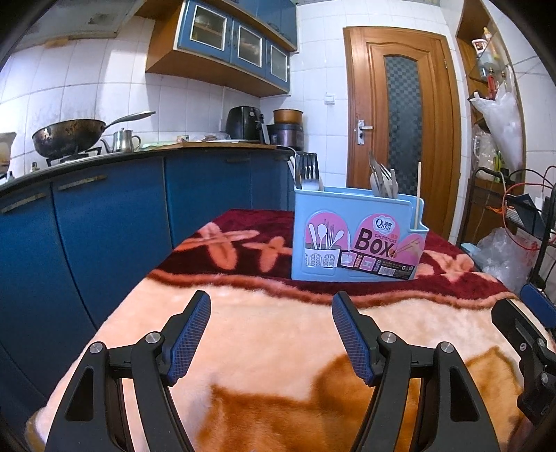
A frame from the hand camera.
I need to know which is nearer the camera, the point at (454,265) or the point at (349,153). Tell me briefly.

The point at (454,265), I think.

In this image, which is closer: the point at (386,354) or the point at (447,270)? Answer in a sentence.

The point at (386,354) is nearer the lens.

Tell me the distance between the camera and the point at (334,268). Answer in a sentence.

The point at (334,268) sits about 25.8 cm away.

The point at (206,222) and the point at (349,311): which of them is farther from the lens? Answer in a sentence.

I think the point at (206,222).

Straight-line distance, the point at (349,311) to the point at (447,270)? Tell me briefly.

~33.8 cm

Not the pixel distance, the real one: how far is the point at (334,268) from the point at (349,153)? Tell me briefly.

137.7 cm

